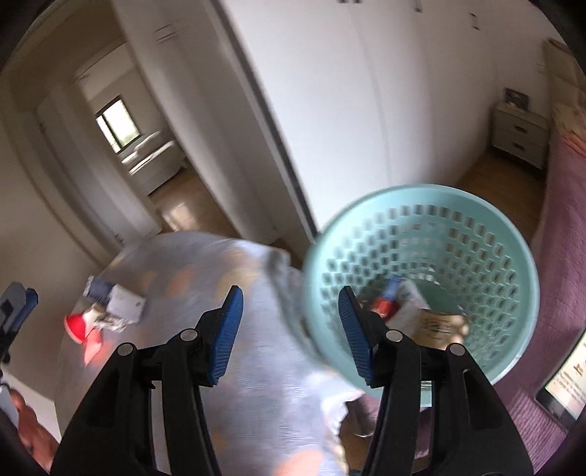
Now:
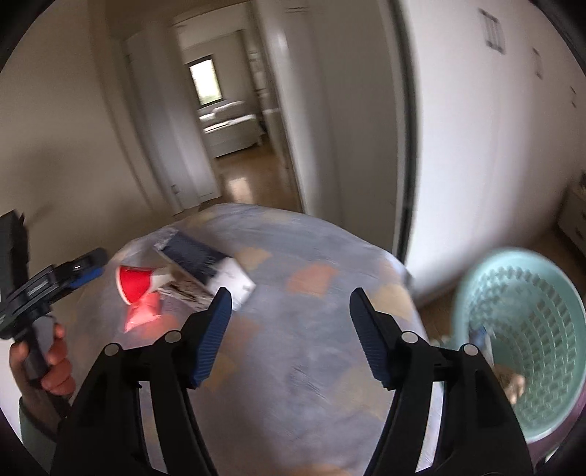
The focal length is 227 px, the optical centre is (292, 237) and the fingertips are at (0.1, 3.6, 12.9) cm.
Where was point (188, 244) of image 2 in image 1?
[100, 284]
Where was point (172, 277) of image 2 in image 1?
[96, 312]
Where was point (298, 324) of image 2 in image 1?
[172, 320]
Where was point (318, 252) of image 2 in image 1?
[185, 260]
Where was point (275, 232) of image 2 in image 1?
[159, 255]
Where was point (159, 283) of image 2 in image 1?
[90, 319]
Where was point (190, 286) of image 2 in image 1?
[108, 315]
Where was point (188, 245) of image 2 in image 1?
[100, 285]
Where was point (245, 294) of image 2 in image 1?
[140, 309]
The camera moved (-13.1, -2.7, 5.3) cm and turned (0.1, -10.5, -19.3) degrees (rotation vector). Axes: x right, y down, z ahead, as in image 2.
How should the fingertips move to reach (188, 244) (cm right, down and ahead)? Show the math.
Match in image 1: (100, 284)
Lens distortion: too large to triangulate
Estimated depth ≈ 22.8 cm
Right of the camera ≈ -11.4 cm
Down from the camera ≈ 0.8 cm
From the fingertips = (right, down, depth) − fingertips = (-11.4, 0.8, 22.8) − (0.1, 3.6, 12.9) = (-11.5, -2.8, 9.9) cm
If I closed now, would that point be between the fingertips? no
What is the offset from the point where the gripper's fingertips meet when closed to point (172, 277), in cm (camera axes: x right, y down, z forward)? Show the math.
Match in image 1: (96, 312)
Lens distortion: too large to triangulate
Estimated depth ≈ 22.1 cm
Right of the camera ≈ -13.2 cm
Down from the camera ≈ 4.4 cm
From the fingertips = (right, down, depth) − fingertips = (-13.2, 4.4, 22.1) − (0.1, 3.6, 12.9) = (-13.3, 0.8, 9.2) cm
If I closed now, would that point be between the fingertips? no
